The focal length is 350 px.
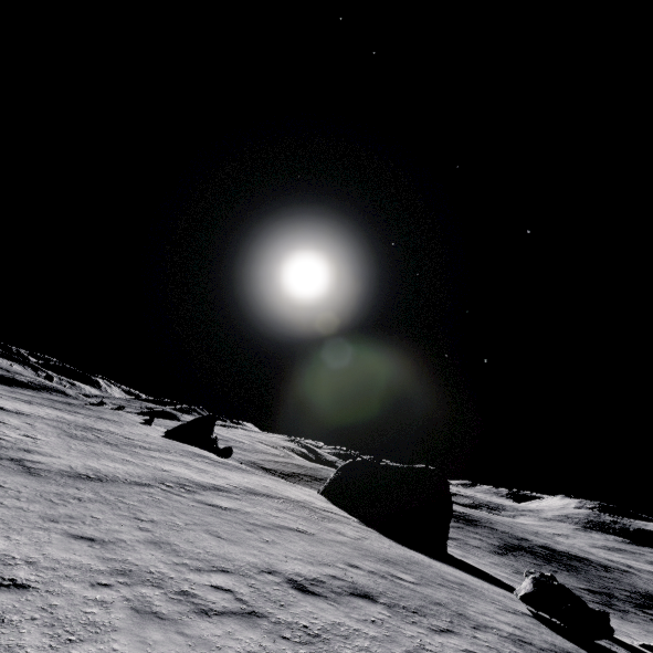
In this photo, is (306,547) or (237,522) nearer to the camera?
(306,547)

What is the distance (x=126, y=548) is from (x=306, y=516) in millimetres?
11981

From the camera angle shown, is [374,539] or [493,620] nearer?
[493,620]

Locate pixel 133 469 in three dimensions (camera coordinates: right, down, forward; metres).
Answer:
(-11.12, 8.35, 20.24)

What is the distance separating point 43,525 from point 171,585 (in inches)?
169

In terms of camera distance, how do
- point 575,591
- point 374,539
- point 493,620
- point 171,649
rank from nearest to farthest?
point 171,649 → point 493,620 → point 374,539 → point 575,591

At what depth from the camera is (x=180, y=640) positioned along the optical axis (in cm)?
539

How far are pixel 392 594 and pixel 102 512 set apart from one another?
9294 mm

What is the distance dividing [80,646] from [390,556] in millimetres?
13032

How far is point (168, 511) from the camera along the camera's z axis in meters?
13.0

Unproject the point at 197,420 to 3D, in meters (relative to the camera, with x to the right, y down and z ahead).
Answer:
(-25.59, 19.12, 69.83)

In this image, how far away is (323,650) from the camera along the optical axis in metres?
6.07

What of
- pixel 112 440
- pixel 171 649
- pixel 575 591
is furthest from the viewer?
pixel 575 591

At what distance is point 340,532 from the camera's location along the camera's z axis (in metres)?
17.1

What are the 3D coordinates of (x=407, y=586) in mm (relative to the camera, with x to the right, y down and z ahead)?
(2645, 8588, 11265)

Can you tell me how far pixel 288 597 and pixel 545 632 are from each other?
882cm

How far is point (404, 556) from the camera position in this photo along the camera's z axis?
15.5 metres

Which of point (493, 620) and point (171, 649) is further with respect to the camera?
point (493, 620)

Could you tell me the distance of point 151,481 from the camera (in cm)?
1806

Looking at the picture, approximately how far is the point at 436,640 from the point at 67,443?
25545 mm

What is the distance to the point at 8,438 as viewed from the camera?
2057 centimetres

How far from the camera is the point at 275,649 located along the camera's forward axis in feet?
18.9

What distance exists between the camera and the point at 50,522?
9.24 m
